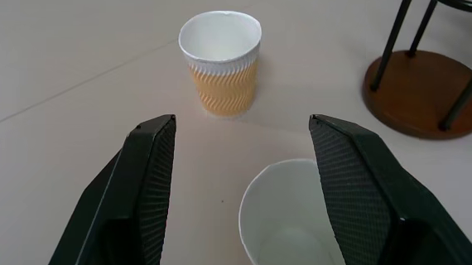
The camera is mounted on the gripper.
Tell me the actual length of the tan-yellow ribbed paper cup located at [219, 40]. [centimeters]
9.7 centimetres
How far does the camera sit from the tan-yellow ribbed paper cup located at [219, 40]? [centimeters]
31.6 centimetres
